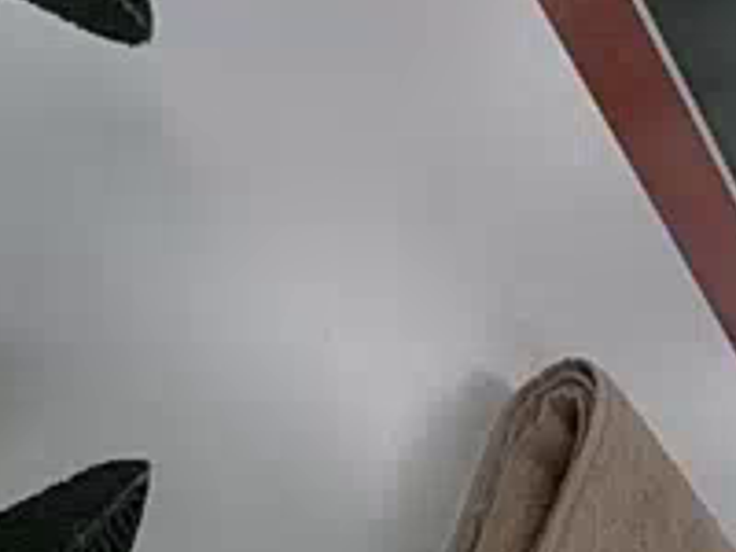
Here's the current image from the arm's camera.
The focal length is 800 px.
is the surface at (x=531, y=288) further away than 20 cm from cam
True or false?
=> True
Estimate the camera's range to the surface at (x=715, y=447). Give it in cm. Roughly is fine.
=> 50
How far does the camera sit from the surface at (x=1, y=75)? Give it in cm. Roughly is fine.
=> 23
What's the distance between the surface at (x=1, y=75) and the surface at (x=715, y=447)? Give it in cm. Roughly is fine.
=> 46
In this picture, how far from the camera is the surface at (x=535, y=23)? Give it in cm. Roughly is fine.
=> 45
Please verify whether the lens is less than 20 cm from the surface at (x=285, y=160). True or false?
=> False
